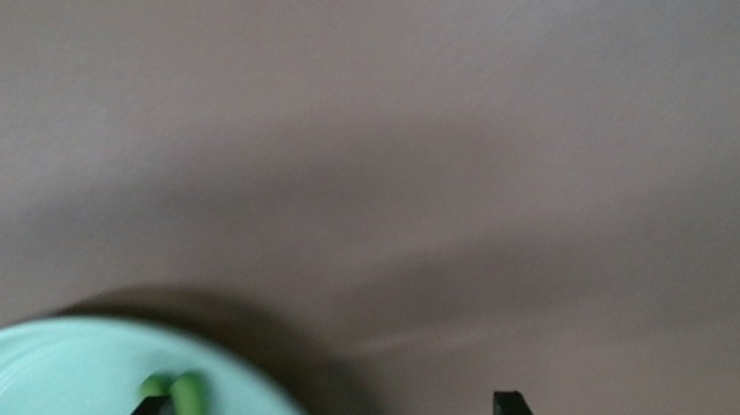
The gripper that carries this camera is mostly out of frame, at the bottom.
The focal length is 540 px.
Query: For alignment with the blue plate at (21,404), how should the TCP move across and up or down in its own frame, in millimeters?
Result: Left: 133 mm and down: 30 mm.
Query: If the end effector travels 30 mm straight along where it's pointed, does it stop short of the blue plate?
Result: Yes.
